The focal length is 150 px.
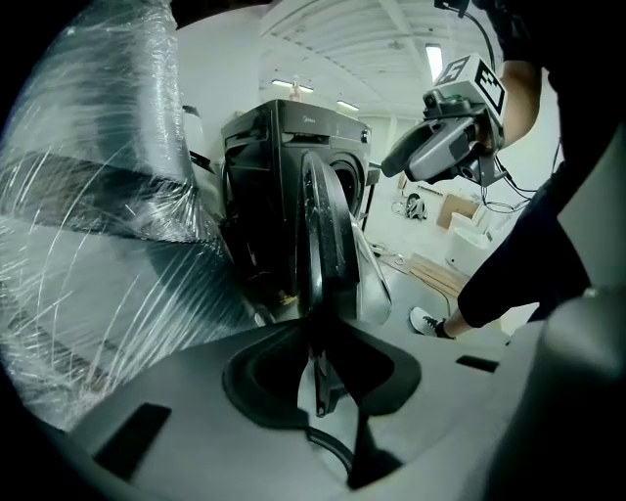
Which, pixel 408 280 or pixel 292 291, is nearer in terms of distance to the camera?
pixel 292 291

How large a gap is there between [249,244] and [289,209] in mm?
402

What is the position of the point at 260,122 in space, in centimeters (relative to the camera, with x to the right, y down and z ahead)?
(-15.8, -37.0, 34.2)

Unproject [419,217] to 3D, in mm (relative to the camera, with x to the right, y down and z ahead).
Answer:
(2037, -591, 2480)

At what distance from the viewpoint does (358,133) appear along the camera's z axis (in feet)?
1.768

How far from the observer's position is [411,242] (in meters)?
1.855

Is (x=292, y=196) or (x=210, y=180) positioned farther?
(x=210, y=180)

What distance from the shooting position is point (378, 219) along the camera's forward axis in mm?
2316

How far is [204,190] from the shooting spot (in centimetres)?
75.0

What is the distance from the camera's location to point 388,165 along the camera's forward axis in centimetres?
15.8

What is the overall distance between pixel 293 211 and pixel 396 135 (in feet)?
22.505

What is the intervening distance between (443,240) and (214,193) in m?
3.033

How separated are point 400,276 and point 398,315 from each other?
1.105ft

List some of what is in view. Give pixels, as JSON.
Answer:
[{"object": "door", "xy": [327, 226]}]

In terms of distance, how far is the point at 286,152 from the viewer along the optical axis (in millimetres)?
370

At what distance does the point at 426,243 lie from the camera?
1872 millimetres

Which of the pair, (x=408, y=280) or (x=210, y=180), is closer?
(x=210, y=180)

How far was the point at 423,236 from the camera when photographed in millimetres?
2009
